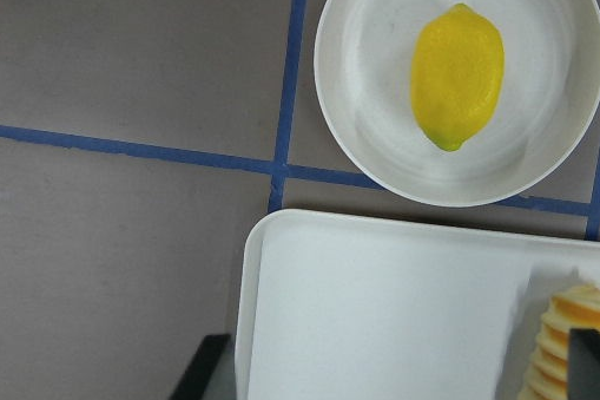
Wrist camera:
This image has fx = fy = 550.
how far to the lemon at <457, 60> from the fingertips 21.3 cm, roughly.
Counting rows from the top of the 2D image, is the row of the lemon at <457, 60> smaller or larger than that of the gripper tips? The row number is smaller for the lemon at <457, 60>.
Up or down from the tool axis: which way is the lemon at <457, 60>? Move up.
